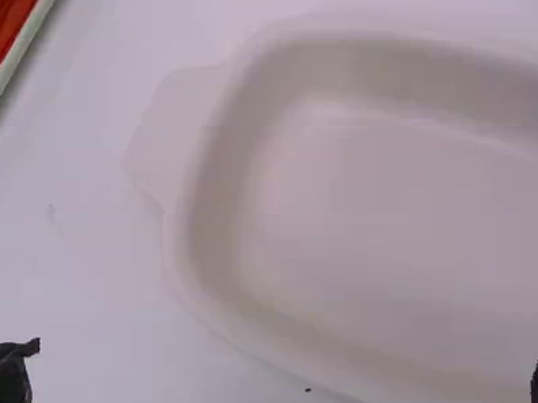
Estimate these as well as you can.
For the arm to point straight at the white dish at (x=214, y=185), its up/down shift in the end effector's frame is 26 millimeters down.
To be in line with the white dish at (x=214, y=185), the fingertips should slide 29 millimeters left.
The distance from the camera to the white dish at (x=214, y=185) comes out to 219 millimeters.
